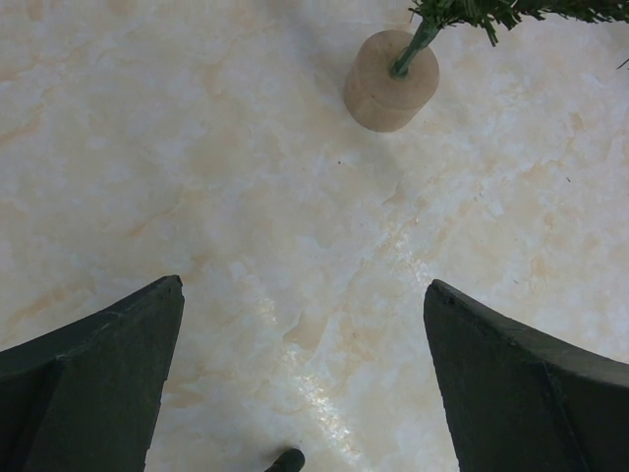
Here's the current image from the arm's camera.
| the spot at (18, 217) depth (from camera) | 34.0 centimeters |
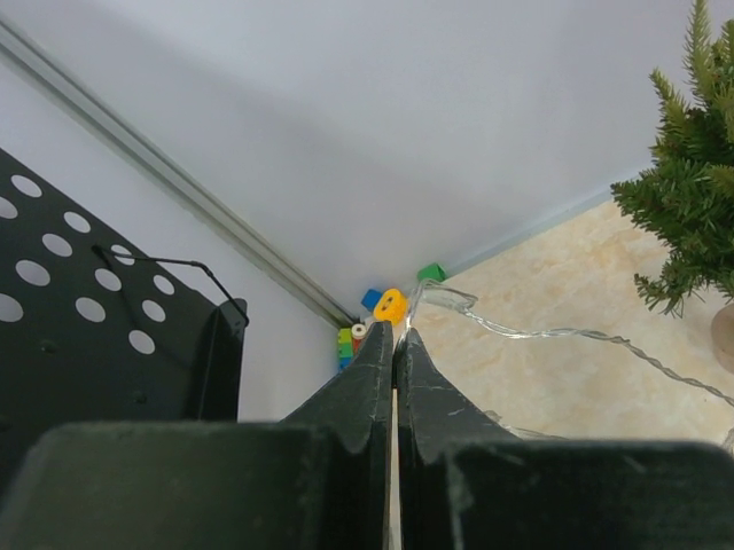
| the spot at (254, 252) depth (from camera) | 78.4 centimeters |
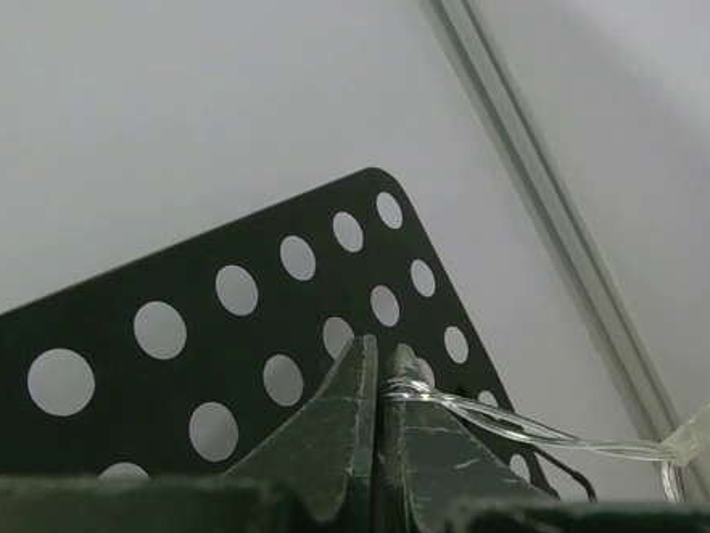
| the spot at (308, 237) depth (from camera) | 33.9 centimeters |
